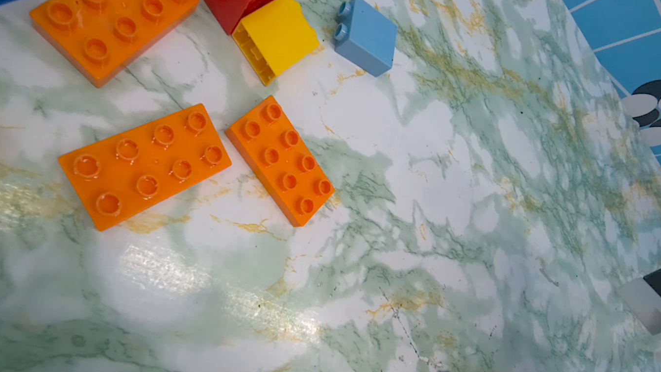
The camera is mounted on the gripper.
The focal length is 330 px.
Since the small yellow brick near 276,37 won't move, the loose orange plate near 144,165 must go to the right in the image to meet it.
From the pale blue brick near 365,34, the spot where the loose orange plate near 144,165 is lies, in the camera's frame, 112 mm to the left, 88 mm down and 69 mm back.
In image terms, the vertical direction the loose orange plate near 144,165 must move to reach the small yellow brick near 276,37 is up.
